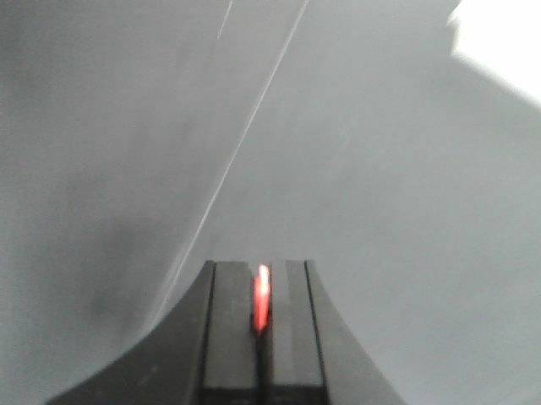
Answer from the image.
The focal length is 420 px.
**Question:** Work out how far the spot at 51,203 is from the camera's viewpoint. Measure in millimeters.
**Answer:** 233

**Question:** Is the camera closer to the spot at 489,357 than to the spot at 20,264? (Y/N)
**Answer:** N

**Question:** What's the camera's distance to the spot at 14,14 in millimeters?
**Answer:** 277

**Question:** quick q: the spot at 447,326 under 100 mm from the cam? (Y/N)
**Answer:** N

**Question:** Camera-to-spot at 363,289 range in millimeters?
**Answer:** 270

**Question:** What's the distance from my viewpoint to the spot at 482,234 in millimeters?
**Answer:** 323

